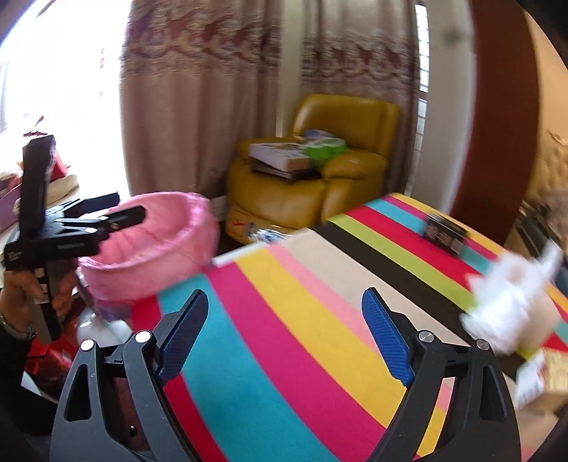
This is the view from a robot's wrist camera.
Could you estimate how far the surface at (189, 93) is from the camera? Answer in m. Number only.

0.978

Would the surface at (154, 249) be farther from the viewpoint than the surface at (229, 347)? Reply YES or NO.

YES

The surface at (136, 321) to the surface at (143, 286), how far? Answer in m. Number only.

0.047

Could you check if the surface at (143, 286) is closer to the camera than 0.1 metres? Reply YES or NO.

NO

farther from camera: the surface at (301, 326) or the surface at (261, 130)?

surface at (261, 130)

Report the depth value at the surface at (136, 321). Answer in m. Number only.

0.188

Taking depth into account, what's the distance between the surface at (301, 326) and the surface at (229, 347)? Answer in m. Number only.

0.071

